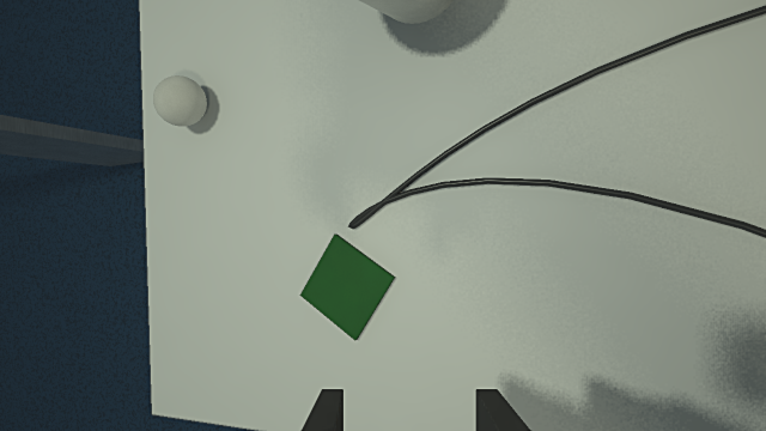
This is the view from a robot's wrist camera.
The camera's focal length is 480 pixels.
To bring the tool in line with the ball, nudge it left.
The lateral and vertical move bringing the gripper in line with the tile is 0.035 m to the left and 0.020 m up.
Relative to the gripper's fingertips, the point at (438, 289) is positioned 0.028 m to the right, 0.022 m up and 0.152 m forward.
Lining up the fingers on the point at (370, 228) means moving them 0.018 m to the left and 0.062 m up.
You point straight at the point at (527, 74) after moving 0.081 m to the right and 0.159 m up.
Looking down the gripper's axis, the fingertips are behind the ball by 0.201 m.
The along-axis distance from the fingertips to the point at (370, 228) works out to 0.172 m.
